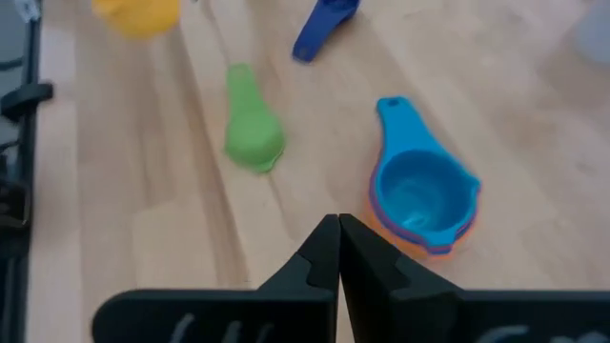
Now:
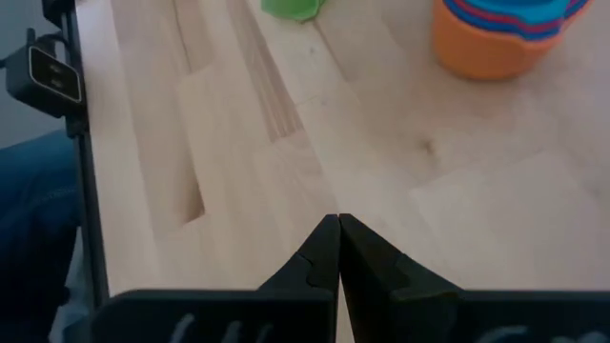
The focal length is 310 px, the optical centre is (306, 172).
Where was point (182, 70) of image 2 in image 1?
[140, 201]
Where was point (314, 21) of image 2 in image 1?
[269, 175]
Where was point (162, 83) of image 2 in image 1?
[117, 212]
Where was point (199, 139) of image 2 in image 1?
[148, 280]
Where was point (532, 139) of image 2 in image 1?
hidden
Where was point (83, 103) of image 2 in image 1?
[27, 224]
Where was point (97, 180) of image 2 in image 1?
[26, 315]
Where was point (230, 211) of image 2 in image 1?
out of view
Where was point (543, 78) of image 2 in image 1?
[446, 260]
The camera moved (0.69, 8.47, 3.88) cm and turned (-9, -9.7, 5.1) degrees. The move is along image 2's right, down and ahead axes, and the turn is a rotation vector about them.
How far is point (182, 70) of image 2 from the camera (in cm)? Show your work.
Match in image 1: (140, 201)
Lens distortion: small
Corrected for the turn = (140, 201) rotated by (9, 9.7, -5.1) degrees = (204, 163)
Parallax in y = 163 - 70 = 93 px
Pixels from centre = 163 - 172 = -9 px
Depth = (focal length · move down - pixels from centre · move ahead) / parallax = (310 · 8.47 - (-9) · 3.88) / 93 = (2625.7 - (-34.92)) / 93 = 2660.62 / 93 = 28.6 cm
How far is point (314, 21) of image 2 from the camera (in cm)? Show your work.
Match in image 1: (269, 175)
Lens distortion: small
Corrected for the turn = (269, 175) rotated by (9, 9.7, -5.1) degrees = (320, 127)
Parallax in y = 127 - 21 = 106 px
Pixels from centre = 127 - 172 = -45 px
Depth = (focal length · move down - pixels from centre · move ahead) / parallax = (310 · 8.47 - (-45) · 3.88) / 106 = (2625.7 - (-174.6)) / 106 = 2800.3 / 106 = 26.4 cm
